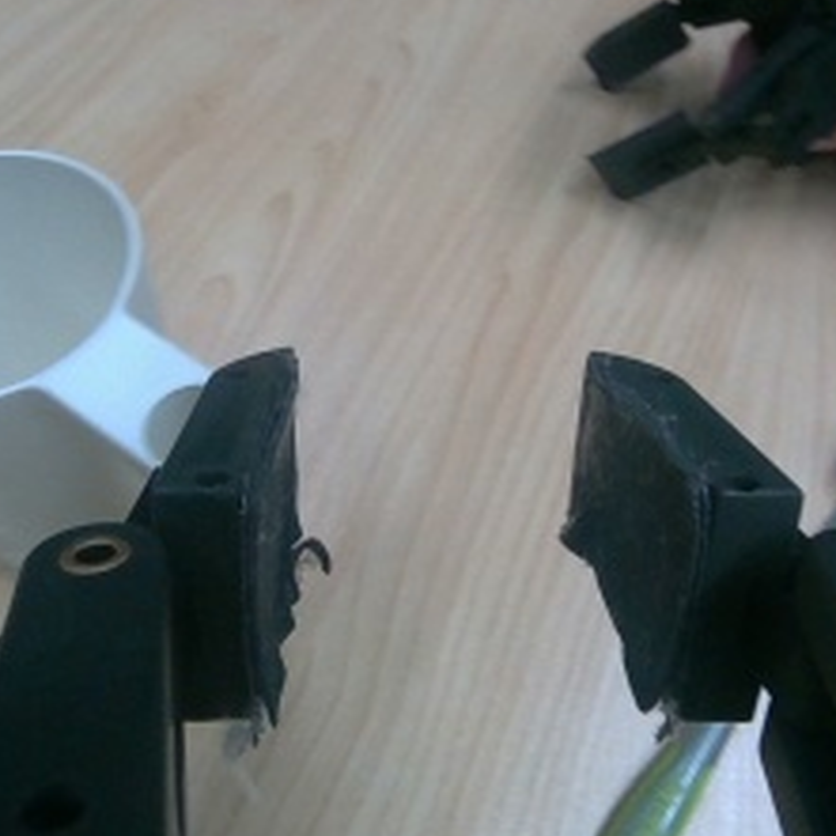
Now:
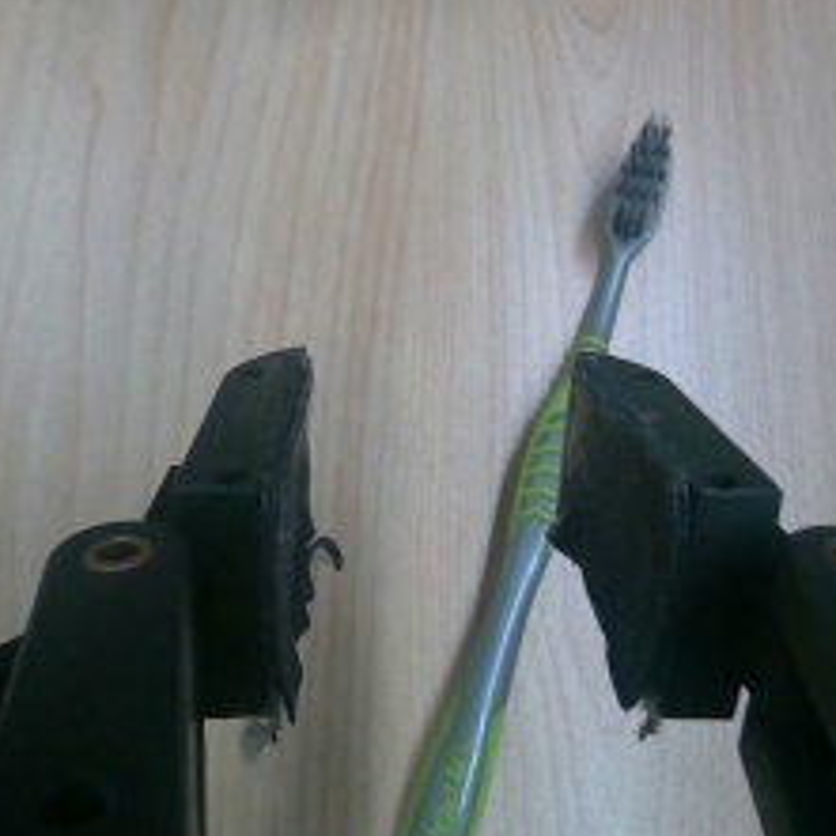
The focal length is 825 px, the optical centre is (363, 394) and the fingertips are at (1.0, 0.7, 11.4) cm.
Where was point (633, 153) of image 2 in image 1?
out of view
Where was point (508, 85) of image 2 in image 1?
[796, 358]
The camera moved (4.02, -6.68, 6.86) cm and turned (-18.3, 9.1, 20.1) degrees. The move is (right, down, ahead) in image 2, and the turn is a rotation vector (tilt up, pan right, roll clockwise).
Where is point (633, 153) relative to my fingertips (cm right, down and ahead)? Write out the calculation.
Match in image 1: out of view, so can't triangulate
Depth by eye: about 19.5 cm
Right of the camera = (x - centre x) * depth / focal length = (633 - 363) * 19.5 / 825 = 6.4 cm
Down from the camera = (y - centre y) * depth / focal length = (153 - 394) * 19.5 / 825 = -5.7 cm
From the fingertips = (right, down, depth) - fingertips = (6.4, -5.7, 19.5) - (1.0, 0.7, 11.4) = (5.4, -6.4, 8.1) cm
Between the fingers? no
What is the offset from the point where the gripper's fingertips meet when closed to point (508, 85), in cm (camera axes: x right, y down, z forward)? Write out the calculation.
Match in image 1: (796, 358)
Lens distortion: small
Without the rotation = (796, 358) rotated by (18.3, -9.1, -20.1) degrees = (588, -36)
Disparity in y = -36 - 85 = -121 px
Pixels from centre = -36 - 394 = -430 px
Depth = (focal length * move down - pixels from centre * move ahead) / disparity = (825 * (-6.68) - (-430) * 6.86) / (-121) = (-5511 - (-2949.8)) / (-121) = -2561.2 / (-121) = 21.2 cm
Right of the camera = (x - centre x) * depth / focal length = (508 - 363) * 21.2 / 825 = 3.7 cm
Down from the camera = (y - centre y) * depth / focal length = (85 - 394) * 21.2 / 825 = -7.9 cm
From the fingertips = (right, down, depth) - fingertips = (3.7, -7.9, 21.2) - (1.0, 0.7, 11.4) = (2.7, -8.6, 9.8) cm
Between the fingers? no
